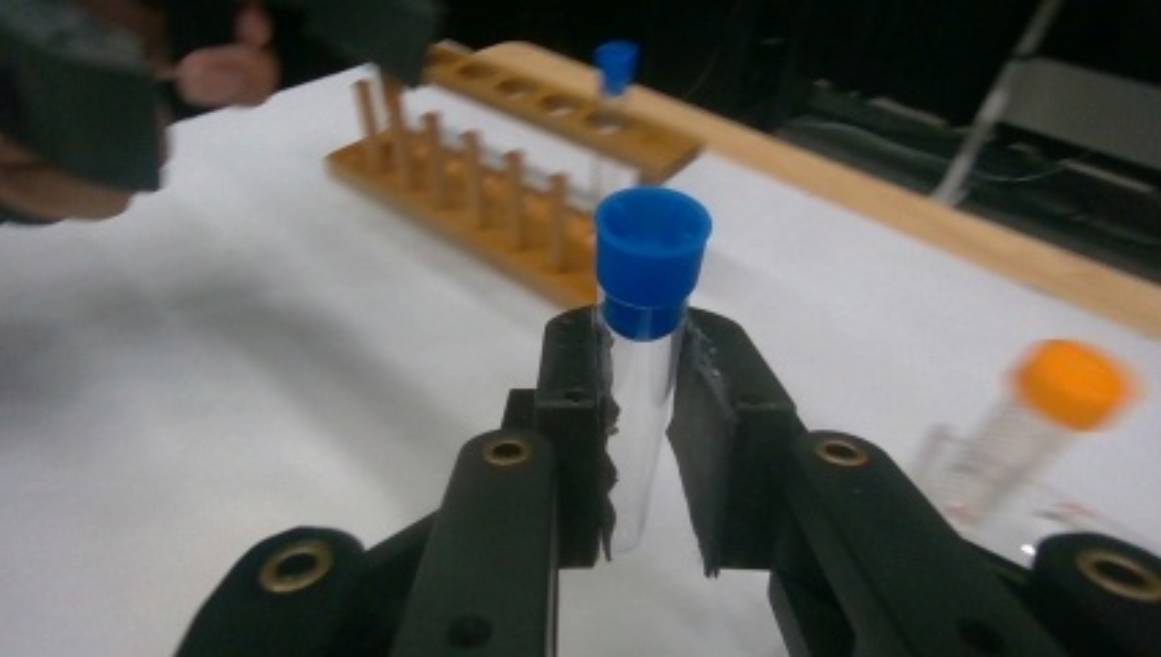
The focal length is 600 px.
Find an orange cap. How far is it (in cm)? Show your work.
Location: (1074, 384)
Endpoints: (1044, 412), (1102, 354)
Size in the image = √((1102 - 1044)² + (412 - 354)²) = 82 px
Physical size ≈ 2.0 cm
Distance from the camera = focal length × physical size / size in the image = 600 × 2.0 / 82 = 14.6 cm
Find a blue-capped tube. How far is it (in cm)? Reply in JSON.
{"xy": [650, 220], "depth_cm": 6.9}
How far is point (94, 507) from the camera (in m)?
0.229
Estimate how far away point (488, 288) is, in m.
0.332
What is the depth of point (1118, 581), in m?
0.054
